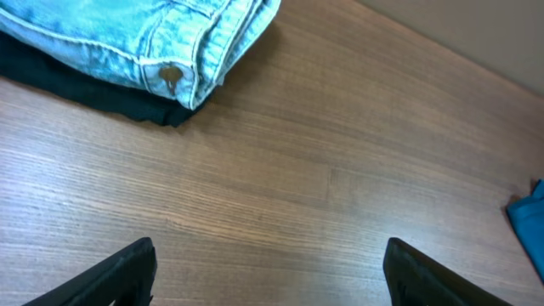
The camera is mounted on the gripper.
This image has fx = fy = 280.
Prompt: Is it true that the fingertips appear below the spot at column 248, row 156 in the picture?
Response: yes

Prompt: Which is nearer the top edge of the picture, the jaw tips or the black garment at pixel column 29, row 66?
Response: the black garment at pixel column 29, row 66

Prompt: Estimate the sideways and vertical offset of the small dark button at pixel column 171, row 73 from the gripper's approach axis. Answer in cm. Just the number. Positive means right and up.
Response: (-7.5, 3.5)

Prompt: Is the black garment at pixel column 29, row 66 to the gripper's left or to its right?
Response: left

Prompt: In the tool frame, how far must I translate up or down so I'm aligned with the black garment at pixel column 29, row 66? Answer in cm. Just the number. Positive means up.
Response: 3.9

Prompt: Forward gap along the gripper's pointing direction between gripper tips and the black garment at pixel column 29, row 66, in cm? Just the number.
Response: 15.6

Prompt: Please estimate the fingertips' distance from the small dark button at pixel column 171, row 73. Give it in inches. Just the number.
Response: 6.5

